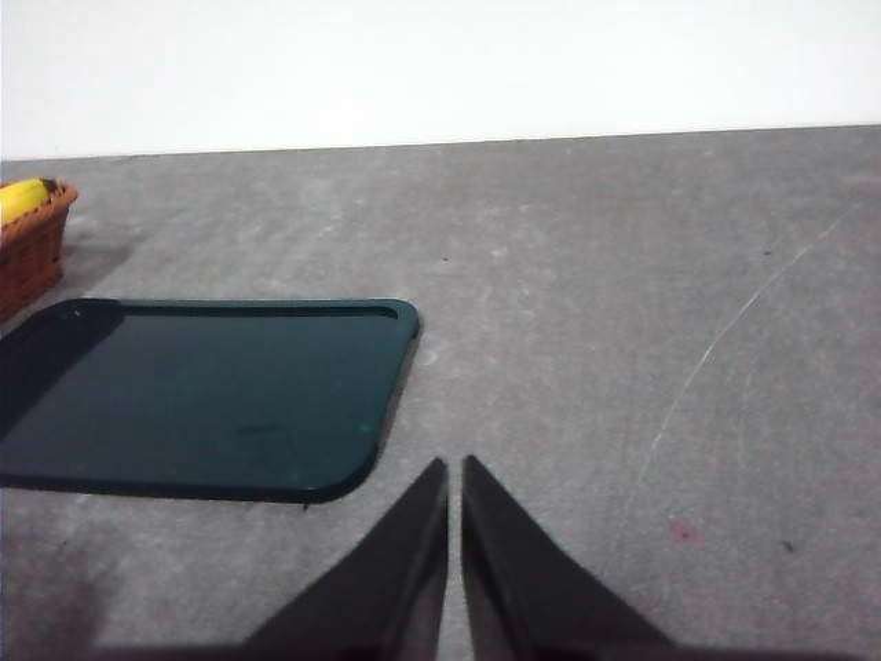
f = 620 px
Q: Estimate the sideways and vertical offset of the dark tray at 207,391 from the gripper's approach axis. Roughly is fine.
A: left: 14 centimeters / down: 8 centimeters
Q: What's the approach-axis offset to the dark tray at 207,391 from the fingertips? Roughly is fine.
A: ~20 centimeters
